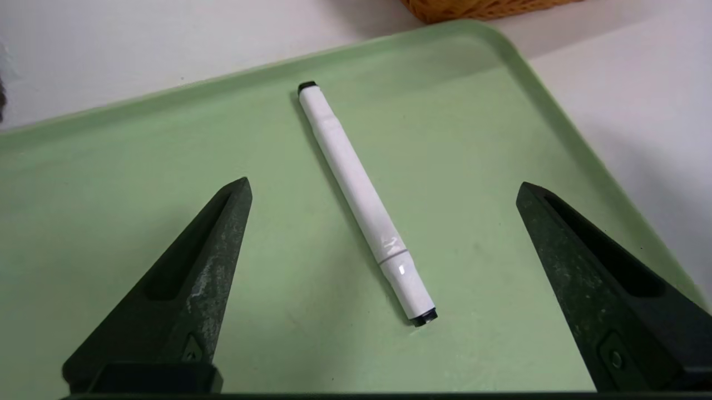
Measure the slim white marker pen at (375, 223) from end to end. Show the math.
Real size ≈ 15.0 cm
Edge pixels: (301, 84), (428, 322)
Size in the image = √((428 − 301)² + (322 − 84)²) = 270 px
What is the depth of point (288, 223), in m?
0.194
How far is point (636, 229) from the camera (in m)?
0.229
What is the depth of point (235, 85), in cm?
21.7
